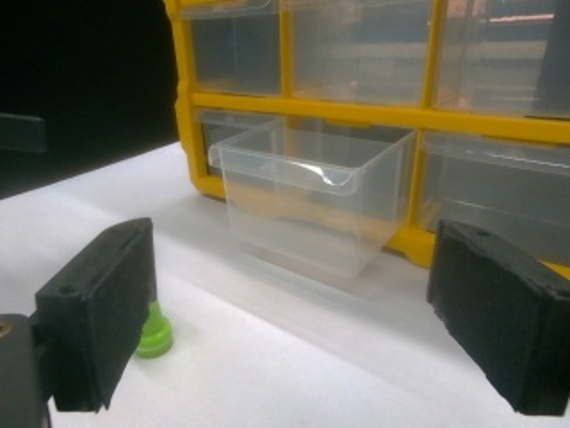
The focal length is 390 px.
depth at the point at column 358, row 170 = 222 millimeters
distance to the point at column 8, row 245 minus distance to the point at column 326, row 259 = 98 millimeters
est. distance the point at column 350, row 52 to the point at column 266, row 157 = 121 millimeters
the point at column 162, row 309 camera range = 277 millimeters
